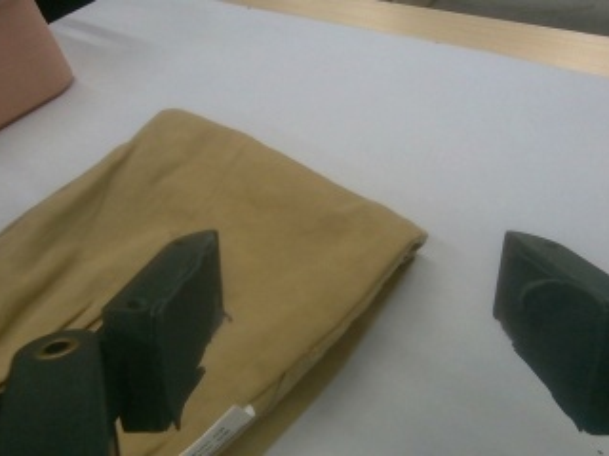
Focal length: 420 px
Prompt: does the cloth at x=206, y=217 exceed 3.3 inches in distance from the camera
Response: yes

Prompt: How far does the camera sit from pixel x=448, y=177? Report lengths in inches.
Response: 8.8 inches

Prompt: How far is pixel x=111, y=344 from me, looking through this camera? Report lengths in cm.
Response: 6.7 centimetres

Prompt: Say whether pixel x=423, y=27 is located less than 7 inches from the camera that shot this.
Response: no

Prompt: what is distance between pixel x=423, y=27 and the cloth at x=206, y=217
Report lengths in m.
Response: 0.293 metres

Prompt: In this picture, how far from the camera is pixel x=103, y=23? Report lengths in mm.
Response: 436 millimetres

